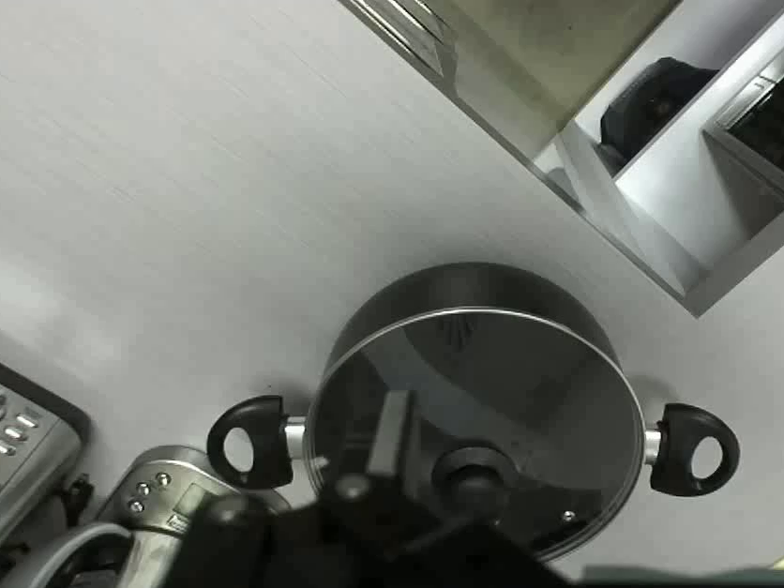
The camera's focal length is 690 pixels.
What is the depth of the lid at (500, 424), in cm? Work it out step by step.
Actual size ≈ 23.4 cm
Edge pixels: (330, 371), (639, 468)
Apparent size = sqrt((639 - 330)^2 + (468 - 371)^2) = 324 px
Distance = focal length * actual size / apparent size = 690 * 23.4 / 324 = 49.8 cm
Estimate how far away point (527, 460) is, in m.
0.515
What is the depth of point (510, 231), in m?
0.527
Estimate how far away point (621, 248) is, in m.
0.547
